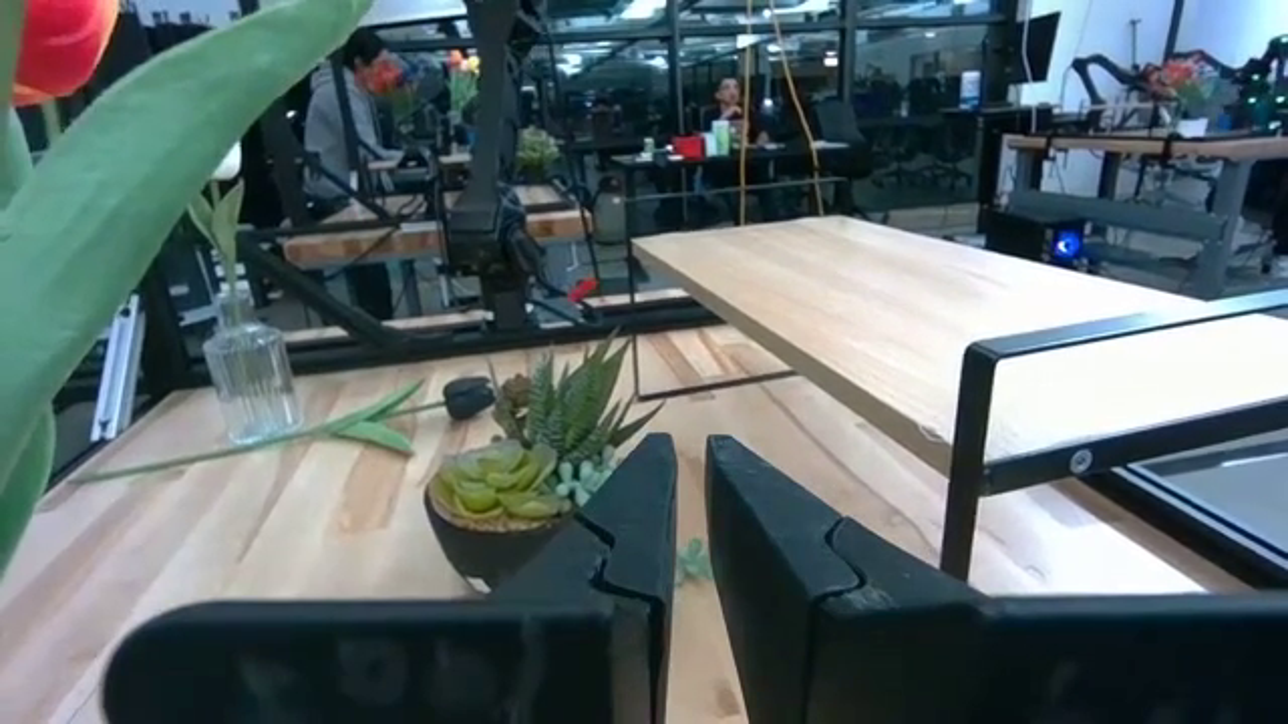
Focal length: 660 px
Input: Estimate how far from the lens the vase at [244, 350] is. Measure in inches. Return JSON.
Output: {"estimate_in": 21.5}
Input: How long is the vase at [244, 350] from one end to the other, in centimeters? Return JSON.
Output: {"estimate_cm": 12.6}
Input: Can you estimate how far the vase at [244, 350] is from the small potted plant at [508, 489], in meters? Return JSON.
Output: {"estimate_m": 0.347}
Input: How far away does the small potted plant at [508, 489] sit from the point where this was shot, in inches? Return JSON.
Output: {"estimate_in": 13.1}
